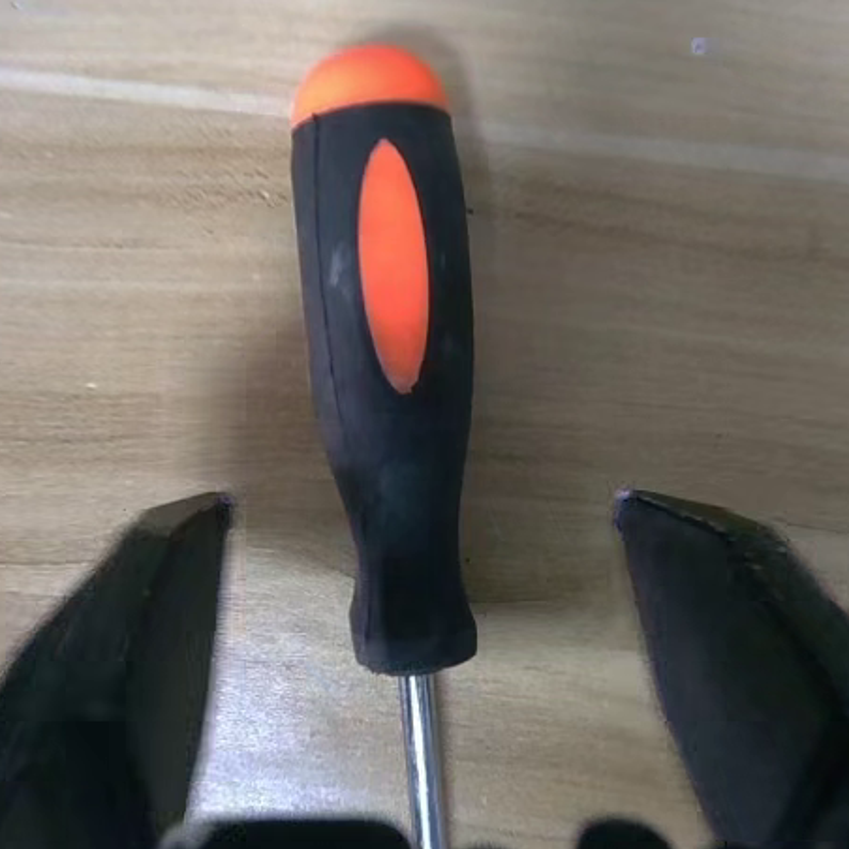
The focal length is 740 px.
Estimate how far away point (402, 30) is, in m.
0.12
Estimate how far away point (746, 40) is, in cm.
12.5
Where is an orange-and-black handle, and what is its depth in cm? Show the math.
Location: (397, 378)
Opposite edges: (365, 48), (423, 671)
Apparent span = √((423 − 365)² + (671 − 48)²) = 626 px
Actual span ≈ 9.0 cm
Distance = focal length × actual span ÷ apparent span = 740 × 9.0 ÷ 626 = 10.6 cm
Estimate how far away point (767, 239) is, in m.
0.12
